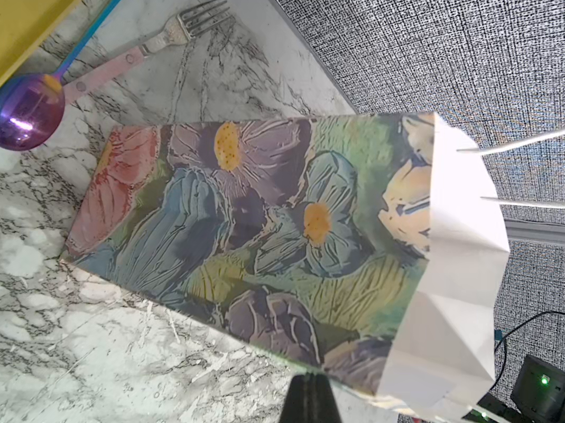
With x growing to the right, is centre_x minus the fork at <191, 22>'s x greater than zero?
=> yes
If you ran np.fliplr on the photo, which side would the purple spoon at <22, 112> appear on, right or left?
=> right
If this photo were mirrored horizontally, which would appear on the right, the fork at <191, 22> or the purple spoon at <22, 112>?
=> the purple spoon
